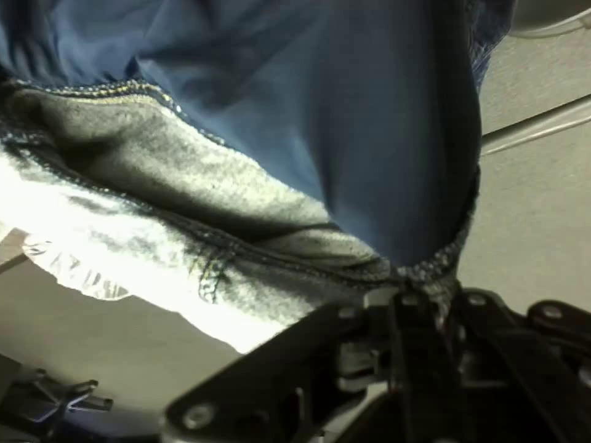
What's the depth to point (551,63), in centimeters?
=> 117.0 centimeters
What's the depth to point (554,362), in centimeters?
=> 8.9 centimeters
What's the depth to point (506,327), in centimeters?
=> 10.6 centimeters
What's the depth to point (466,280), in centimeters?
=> 199.7 centimeters
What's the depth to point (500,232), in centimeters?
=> 172.4 centimeters
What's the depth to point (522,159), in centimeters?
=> 143.9 centimeters
